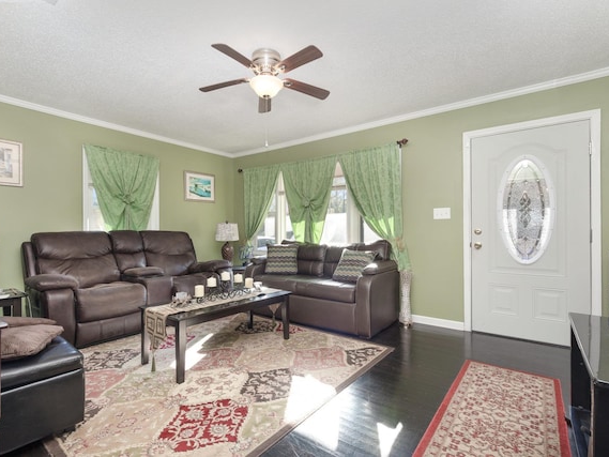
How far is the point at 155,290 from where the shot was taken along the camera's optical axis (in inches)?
140

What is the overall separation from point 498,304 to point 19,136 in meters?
5.44

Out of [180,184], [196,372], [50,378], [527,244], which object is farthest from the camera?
[180,184]

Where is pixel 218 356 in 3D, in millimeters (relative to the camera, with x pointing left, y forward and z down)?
(742, 2775, 1108)

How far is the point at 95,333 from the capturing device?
3035 mm

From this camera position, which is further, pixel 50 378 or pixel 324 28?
pixel 324 28

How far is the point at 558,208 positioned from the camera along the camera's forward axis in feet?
10.3

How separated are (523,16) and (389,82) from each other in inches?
45.0

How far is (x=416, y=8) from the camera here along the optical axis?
6.77ft

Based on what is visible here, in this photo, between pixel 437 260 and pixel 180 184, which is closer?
pixel 437 260

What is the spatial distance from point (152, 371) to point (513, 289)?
3456 mm

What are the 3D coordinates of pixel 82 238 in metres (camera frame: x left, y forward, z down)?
(2.60, 3.73, 0.11)

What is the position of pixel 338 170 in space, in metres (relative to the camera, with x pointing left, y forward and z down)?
(-0.49, 4.69, -0.84)

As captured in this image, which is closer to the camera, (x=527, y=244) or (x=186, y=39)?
(x=186, y=39)

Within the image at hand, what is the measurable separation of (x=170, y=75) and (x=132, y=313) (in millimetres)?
2377

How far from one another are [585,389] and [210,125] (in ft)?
14.5

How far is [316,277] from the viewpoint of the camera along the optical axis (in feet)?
13.6

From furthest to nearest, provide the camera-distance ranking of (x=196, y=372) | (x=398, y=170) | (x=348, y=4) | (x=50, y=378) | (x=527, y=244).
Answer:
(x=398, y=170) → (x=527, y=244) → (x=196, y=372) → (x=348, y=4) → (x=50, y=378)

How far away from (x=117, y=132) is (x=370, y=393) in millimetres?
4368

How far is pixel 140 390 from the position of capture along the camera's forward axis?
86.5 inches

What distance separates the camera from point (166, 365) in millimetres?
2597

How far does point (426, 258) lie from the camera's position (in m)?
3.88

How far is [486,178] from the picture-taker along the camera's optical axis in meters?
3.50
